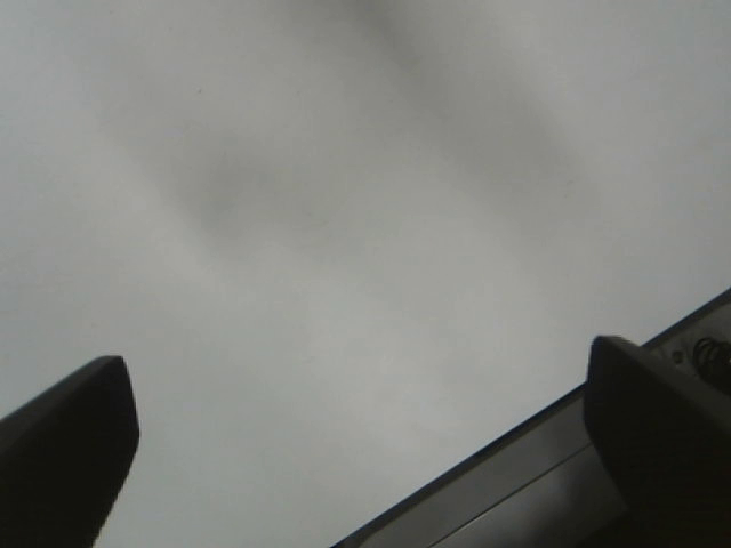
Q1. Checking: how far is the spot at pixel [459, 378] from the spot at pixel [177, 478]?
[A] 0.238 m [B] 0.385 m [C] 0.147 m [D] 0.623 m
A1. C

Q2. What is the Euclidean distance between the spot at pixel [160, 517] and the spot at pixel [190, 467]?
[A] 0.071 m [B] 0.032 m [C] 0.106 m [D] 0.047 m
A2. B

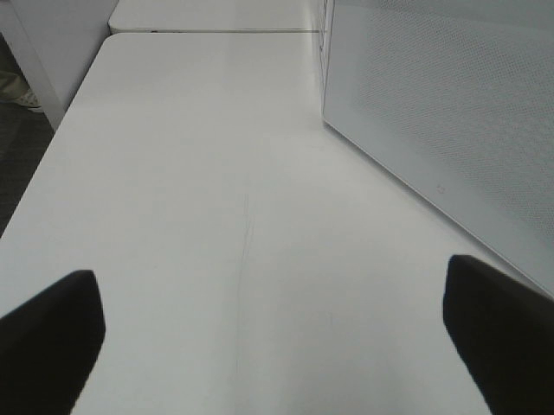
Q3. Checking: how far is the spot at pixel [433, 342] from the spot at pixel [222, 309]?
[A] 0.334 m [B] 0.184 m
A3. B

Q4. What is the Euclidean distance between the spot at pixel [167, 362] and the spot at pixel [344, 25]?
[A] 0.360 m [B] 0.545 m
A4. A

